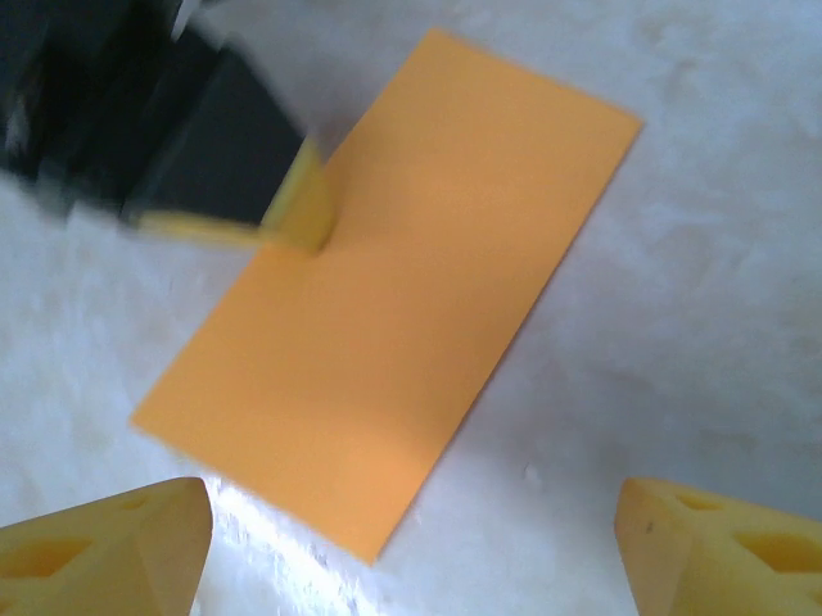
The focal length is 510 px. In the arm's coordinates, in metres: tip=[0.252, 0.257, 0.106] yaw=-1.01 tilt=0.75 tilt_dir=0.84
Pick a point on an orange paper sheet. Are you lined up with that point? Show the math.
Orange paper sheet: pixel (326, 384)
Going straight down, the gripper lands at: (477, 476)
Offset right in the image ≈ -0.059 m
Offset up in the image ≈ 0.036 m
Image right, in the arm's axes = (cos(yaw), sin(yaw)) = (cos(-1.01), sin(-1.01)) = (0.532, -0.847)
Image up, in the arm's axes = (-sin(yaw), cos(yaw)) = (0.847, 0.532)
Move = offset right * image right + offset up * image up = -0.059 * (0.532, -0.847) + 0.036 * (0.847, 0.532) = (-0.001, 0.069) m
New position = tip + move = (0.252, 0.257) + (-0.001, 0.069) = (0.251, 0.326) m
Length of the move = sqrt((-0.001)^2 + 0.069^2) = 0.069 m
Lined up (within 0.02 m)? 0.069 >= 0.02, so no
